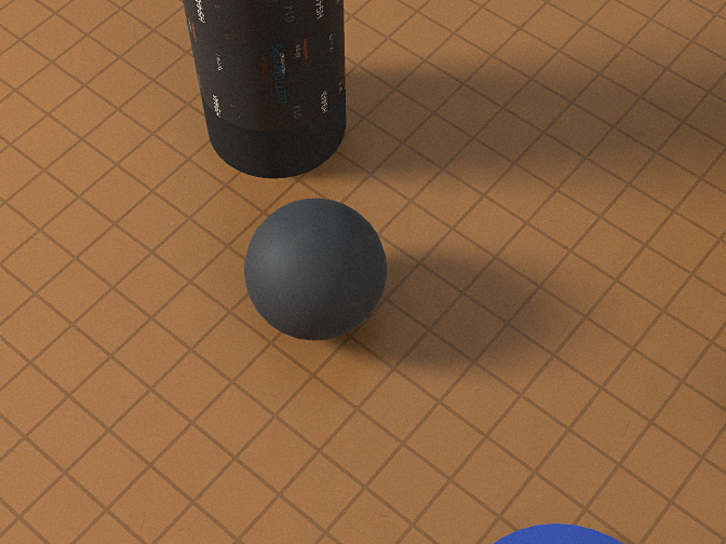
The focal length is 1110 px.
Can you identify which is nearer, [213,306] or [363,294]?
[363,294]

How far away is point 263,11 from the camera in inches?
19.06

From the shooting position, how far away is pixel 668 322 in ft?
1.78

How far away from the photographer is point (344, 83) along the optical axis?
57.3 cm

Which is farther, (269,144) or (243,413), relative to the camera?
(269,144)

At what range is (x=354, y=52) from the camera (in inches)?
25.01

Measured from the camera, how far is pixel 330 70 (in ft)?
1.77

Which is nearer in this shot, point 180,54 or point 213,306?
point 213,306

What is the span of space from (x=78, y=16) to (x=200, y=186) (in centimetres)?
14.7

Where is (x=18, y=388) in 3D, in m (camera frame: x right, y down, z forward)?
(-0.163, 0.055, 0.524)

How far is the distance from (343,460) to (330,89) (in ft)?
0.60

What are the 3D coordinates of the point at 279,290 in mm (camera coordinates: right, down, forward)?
(-37, 8, 491)

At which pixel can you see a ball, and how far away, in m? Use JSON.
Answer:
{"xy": [316, 269], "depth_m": 0.486}

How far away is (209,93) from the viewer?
55.0cm

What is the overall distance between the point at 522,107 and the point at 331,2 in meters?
0.15

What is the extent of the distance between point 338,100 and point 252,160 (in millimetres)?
55

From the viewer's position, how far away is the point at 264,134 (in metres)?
0.56

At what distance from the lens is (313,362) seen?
531 millimetres
